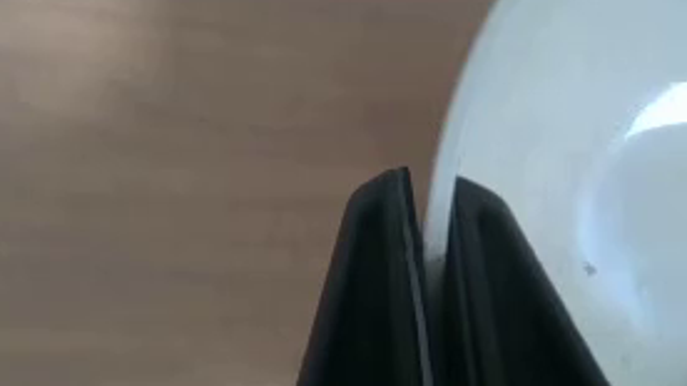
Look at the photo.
The depth of the surface at x=195, y=349 is 158 millimeters.
Seen from the camera, the surface at x=546, y=215 lies at a depth of 162 millimeters.
distance from the surface at x=105, y=342 to the surface at x=23, y=230 is roughly 26 millimeters
